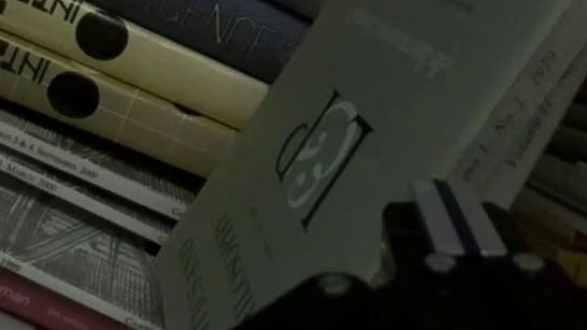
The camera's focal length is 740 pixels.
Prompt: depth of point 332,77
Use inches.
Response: Around 10.6 inches.

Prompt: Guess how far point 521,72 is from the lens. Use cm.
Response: Around 17.2 centimetres.

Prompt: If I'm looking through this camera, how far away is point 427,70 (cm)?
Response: Around 21.4 centimetres.

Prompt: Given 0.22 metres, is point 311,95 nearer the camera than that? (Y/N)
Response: N.

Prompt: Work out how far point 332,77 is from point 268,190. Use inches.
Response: Around 1.9 inches.

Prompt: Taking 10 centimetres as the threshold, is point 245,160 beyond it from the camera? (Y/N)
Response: Y.

